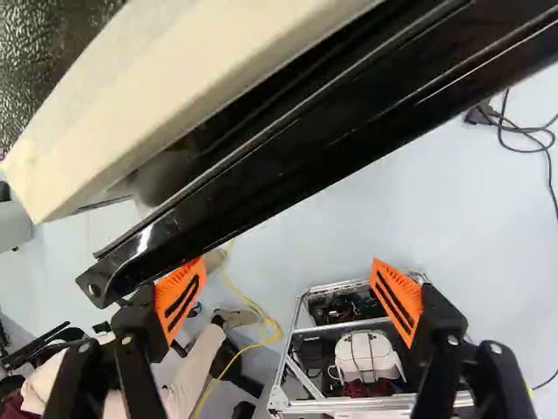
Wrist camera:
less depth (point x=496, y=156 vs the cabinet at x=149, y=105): the cabinet at x=149, y=105
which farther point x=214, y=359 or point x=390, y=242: point x=214, y=359
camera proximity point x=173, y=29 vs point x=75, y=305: point x=173, y=29
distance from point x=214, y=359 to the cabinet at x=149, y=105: 133 cm
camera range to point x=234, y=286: 116 cm
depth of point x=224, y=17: 8 cm
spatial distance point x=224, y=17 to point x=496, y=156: 101 cm
